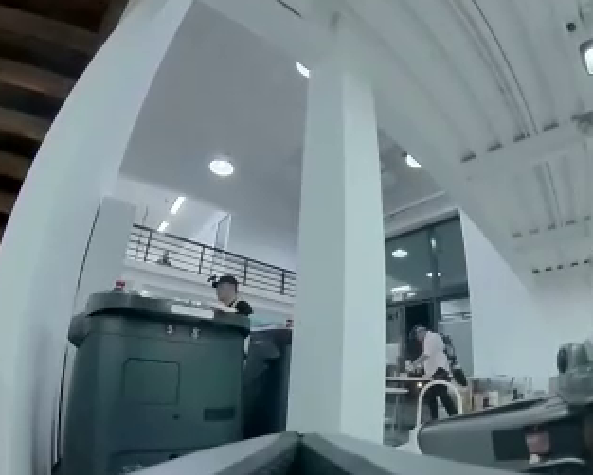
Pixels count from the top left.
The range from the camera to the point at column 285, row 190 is 6.768 meters.
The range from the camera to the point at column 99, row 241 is 1.719 meters.
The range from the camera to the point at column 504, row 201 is 2.793 meters.
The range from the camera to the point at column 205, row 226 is 6.929 meters.
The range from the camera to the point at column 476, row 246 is 5.367 meters.
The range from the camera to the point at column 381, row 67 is 1.567 meters.
